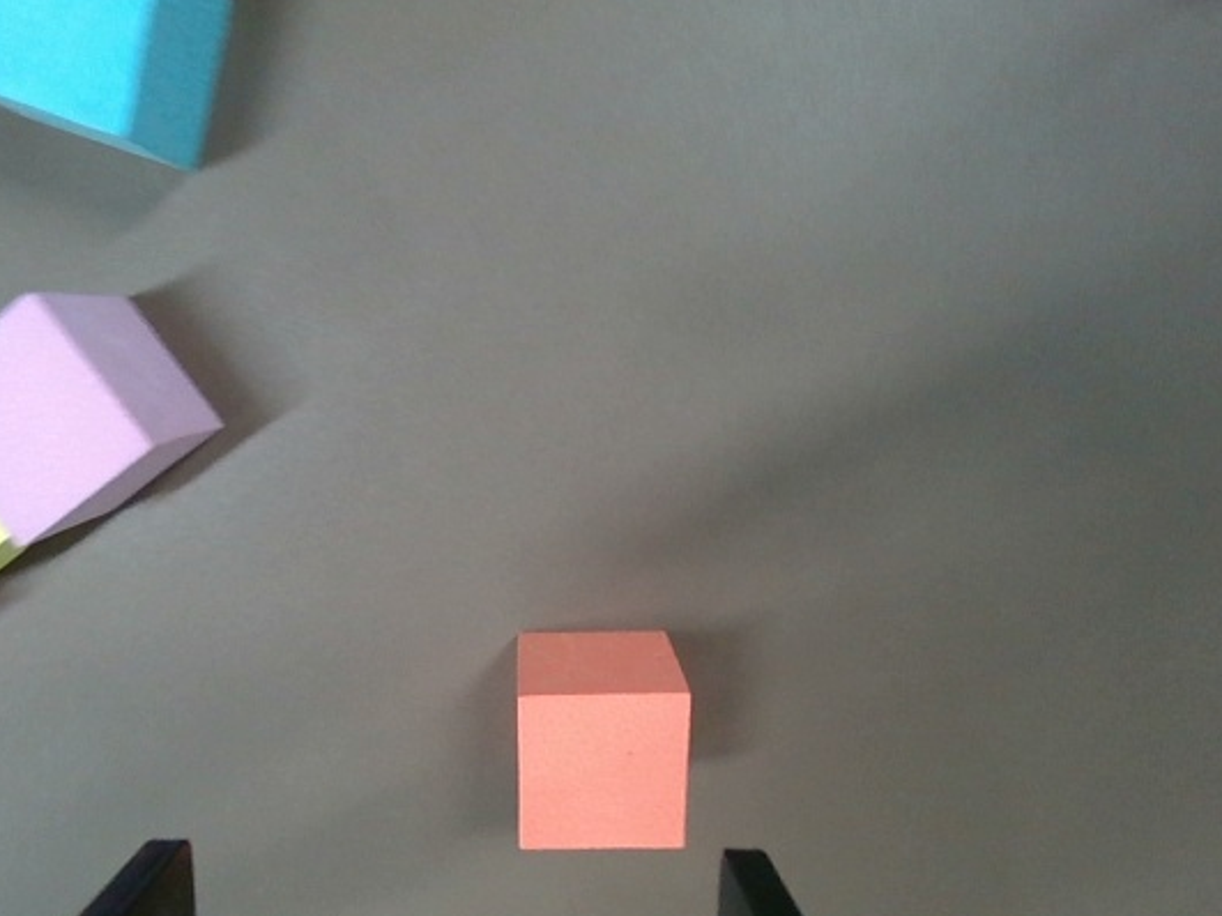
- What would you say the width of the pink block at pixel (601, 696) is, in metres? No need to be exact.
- ~0.06 metres
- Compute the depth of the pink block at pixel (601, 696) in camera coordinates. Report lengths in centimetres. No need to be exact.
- ~30 centimetres
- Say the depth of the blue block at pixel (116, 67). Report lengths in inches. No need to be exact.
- ~10 inches
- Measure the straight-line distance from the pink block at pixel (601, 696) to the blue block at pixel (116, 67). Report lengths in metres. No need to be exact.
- ~0.25 metres
